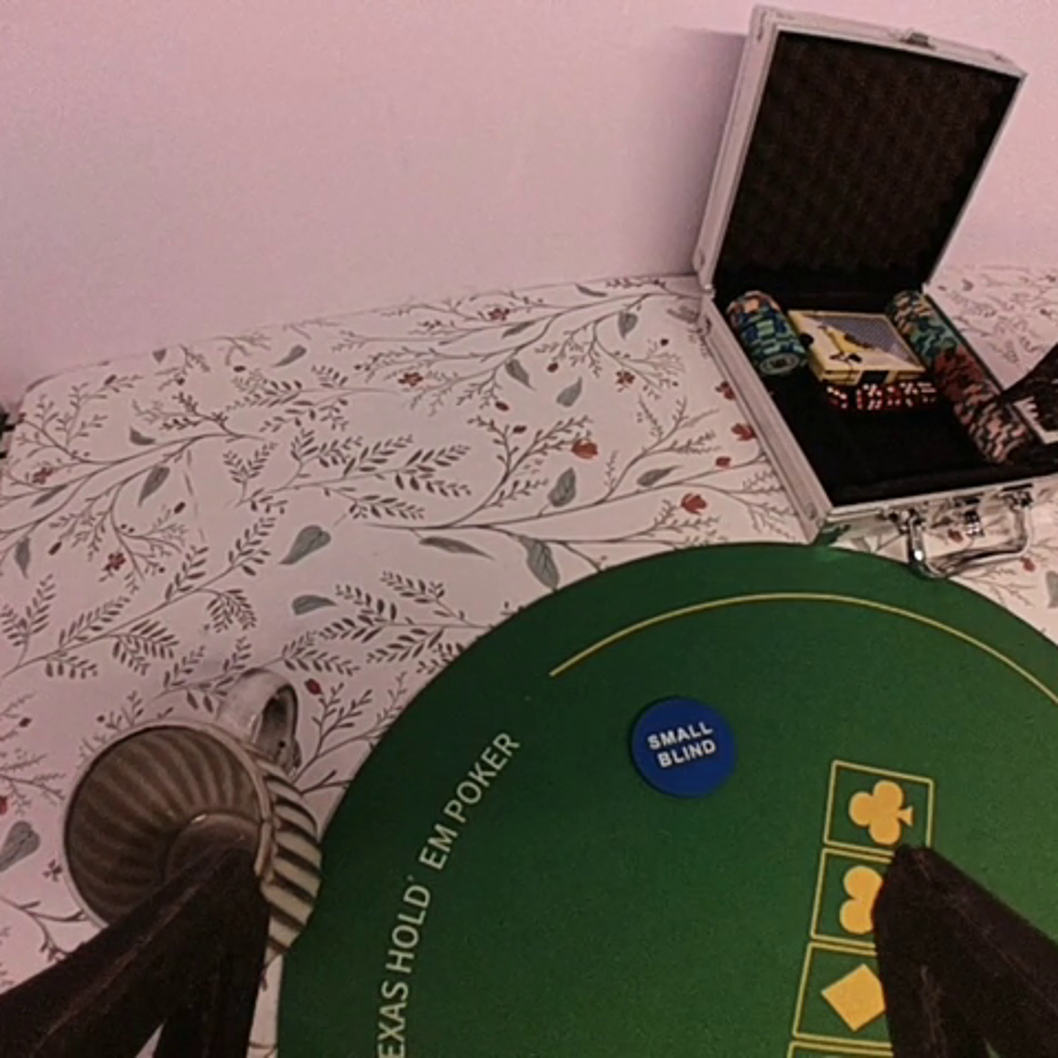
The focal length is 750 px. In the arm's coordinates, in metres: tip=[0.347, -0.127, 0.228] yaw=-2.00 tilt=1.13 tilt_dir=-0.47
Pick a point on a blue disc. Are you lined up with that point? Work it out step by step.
Blue disc: pixel (686, 750)
Where the gripper would land if it went straight down: (526, 990)
Error right in the picture ≈ 0.071 m
Error up in the picture ≈ 0.109 m
Picture right, in the arm's axes = (cos(yaw), sin(yaw)) = (cos(-2.00), sin(-2.00)) = (-0.416, -0.909)
Picture up, in the arm's axes = (-sin(yaw), cos(yaw)) = (0.909, -0.416)
Move = error right × picture right + error up × picture up = 0.071 × (-0.416, -0.909) + 0.109 × (0.909, -0.416) = (0.070, -0.110) m
Goal = tip + move = (0.347, -0.127) + (0.070, -0.110) = (0.417, -0.237) m
Length of the move = √(0.070² + (-0.110)²) = 0.130 m
Lined up (within 0.02 m)? 0.130 ≥ 0.02, so no
